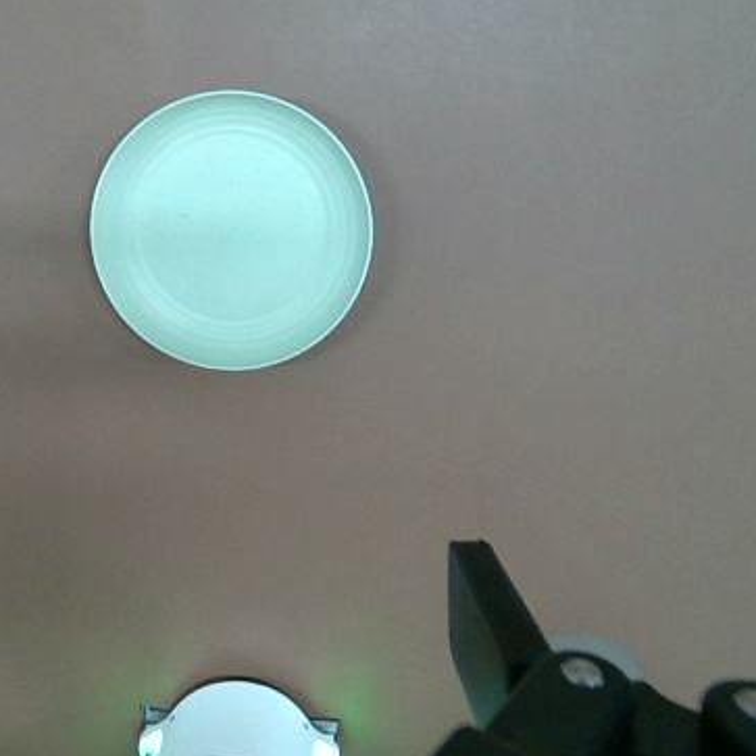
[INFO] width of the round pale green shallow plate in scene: 8.8 in
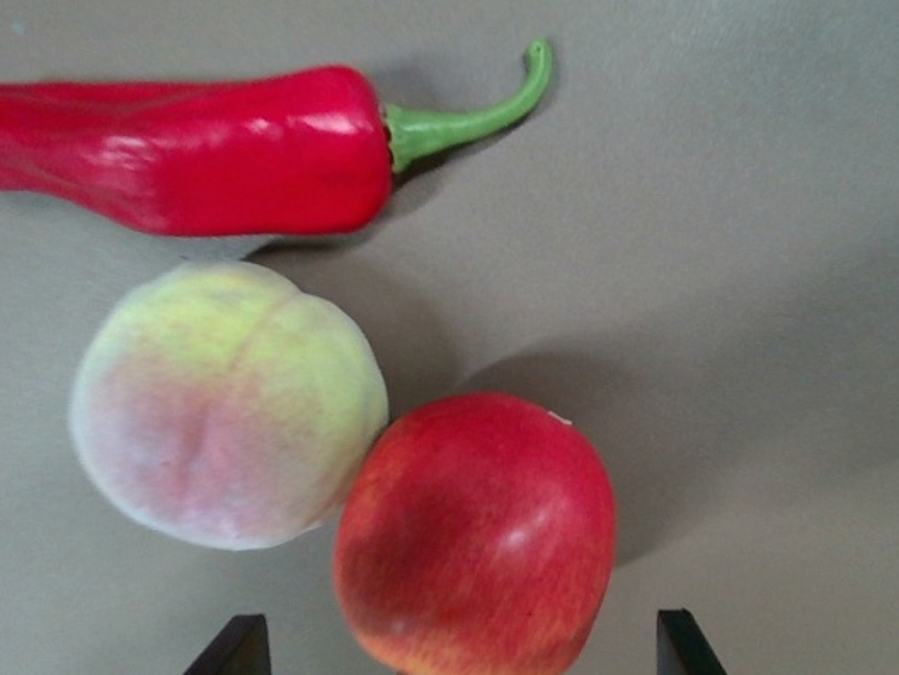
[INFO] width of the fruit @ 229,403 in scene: 2.7 in
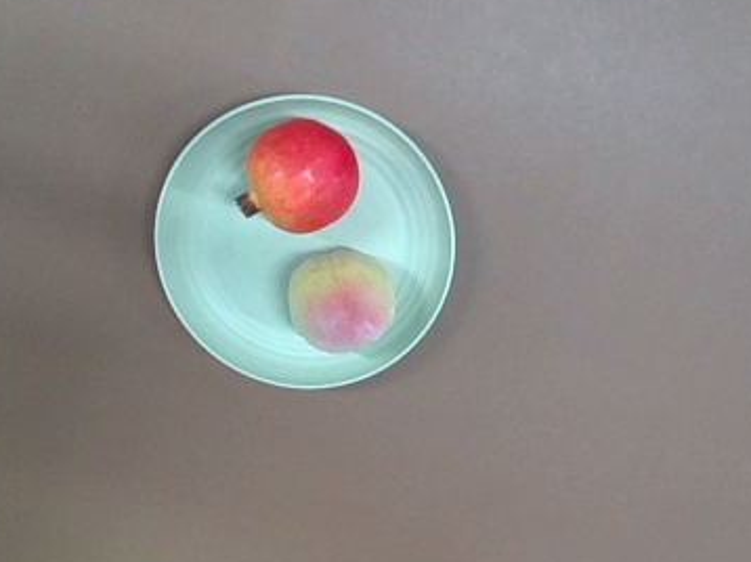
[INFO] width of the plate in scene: 8.9 in
